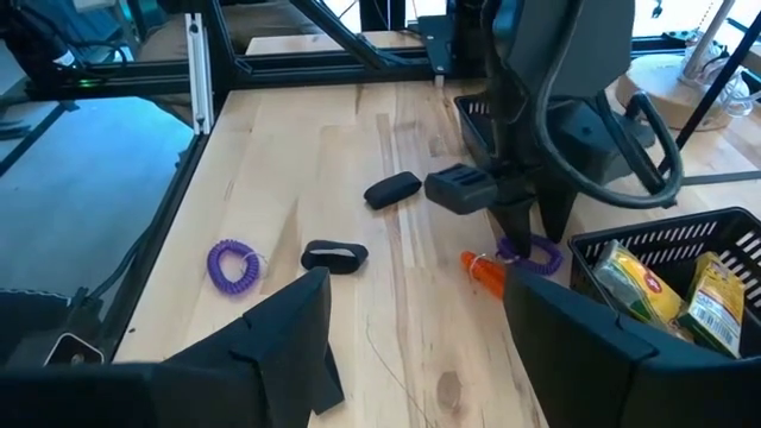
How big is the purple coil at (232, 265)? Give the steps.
Physical size ≈ 4.2 cm
Endpoints: (215, 283), (250, 248)
Size in the image = √((250 - 215)² + (283 - 248)²) = 49 px
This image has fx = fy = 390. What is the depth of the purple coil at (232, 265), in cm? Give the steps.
Distance = focal length · physical size / size in the image = 390 · 4.2 / 49 = 33.4 cm
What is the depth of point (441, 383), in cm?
27.3
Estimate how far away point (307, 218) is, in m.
0.39
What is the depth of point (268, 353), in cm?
6.2
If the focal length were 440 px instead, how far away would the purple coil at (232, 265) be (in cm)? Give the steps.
Distance = focal length · physical size / size in the image = 440 · 4.2 / 49 = 37.7 cm
